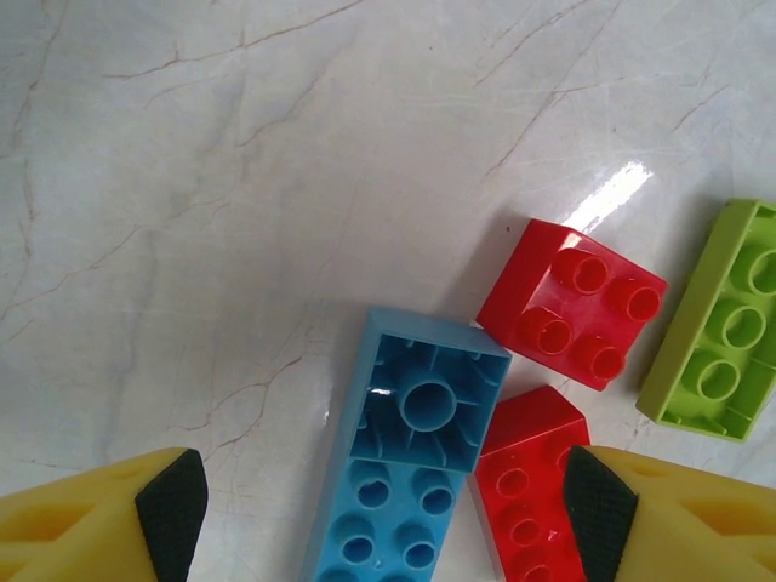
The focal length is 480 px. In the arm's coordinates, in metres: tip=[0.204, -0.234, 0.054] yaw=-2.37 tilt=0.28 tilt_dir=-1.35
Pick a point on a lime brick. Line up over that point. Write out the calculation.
Lime brick: at (722, 329)
Spot straight below the gripper: (371, 424)
Offset right in the picture ≈ 0.097 m
Offset up in the picture ≈ 0.017 m
Picture right, in the arm's axes = (cos(yaw), sin(yaw)) = (cos(-2.37), sin(-2.37)) = (-0.717, -0.697)
Picture up, in the arm's axes = (-sin(yaw), cos(yaw)) = (0.697, -0.717)
Move = offset right * picture right + offset up * picture up = 0.097 * (-0.717, -0.697) + 0.017 * (0.697, -0.717) = (-0.058, -0.080) m
Goal = tip + move = (0.204, -0.234) + (-0.058, -0.080) = (0.146, -0.314) m
Distance to move = sqrt((-0.058)^2 + (-0.080)^2) = 0.099 m
Lined up before the move (within 0.02 m)? 0.099 >= 0.02, so no
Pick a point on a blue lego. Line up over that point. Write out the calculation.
Blue lego: at (418, 418)
Spot straight below the gripper: (371, 424)
Offset right in the picture ≈ 0.011 m
Offset up in the picture ≈ 0.002 m
Picture right, in the arm's axes = (cos(yaw), sin(yaw)) = (cos(-2.37), sin(-2.37)) = (-0.717, -0.697)
Picture up, in the arm's axes = (-sin(yaw), cos(yaw)) = (0.697, -0.717)
Move = offset right * picture right + offset up * picture up = 0.011 * (-0.717, -0.697) + 0.002 * (0.697, -0.717) = (-0.006, -0.009) m
Goal = tip + move = (0.204, -0.234) + (-0.006, -0.009) = (0.198, -0.243) m
Distance to move = sqrt((-0.006)^2 + (-0.009)^2) = 0.011 m
Lined up before the move (within 0.02 m)? 0.011 < 0.02, so yes
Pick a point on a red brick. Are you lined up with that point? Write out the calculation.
Red brick: at (524, 486)
Spot straight below the gripper: (371, 424)
Offset right in the picture ≈ 0.038 m
Offset up in the picture ≈ -0.019 m
Picture right, in the arm's axes = (cos(yaw), sin(yaw)) = (cos(-2.37), sin(-2.37)) = (-0.717, -0.697)
Picture up, in the arm's axes = (-sin(yaw), cos(yaw)) = (0.697, -0.717)
Move = offset right * picture right + offset up * picture up = 0.038 * (-0.717, -0.697) + (-0.019) * (0.697, -0.717) = (-0.040, -0.013) m
Goal = tip + move = (0.204, -0.234) + (-0.040, -0.013) = (0.164, -0.247) m
Distance to move = sqrt((-0.040)^2 + (-0.013)^2) = 0.042 m
Lined up (within 0.02 m)? 0.042 >= 0.02, so no
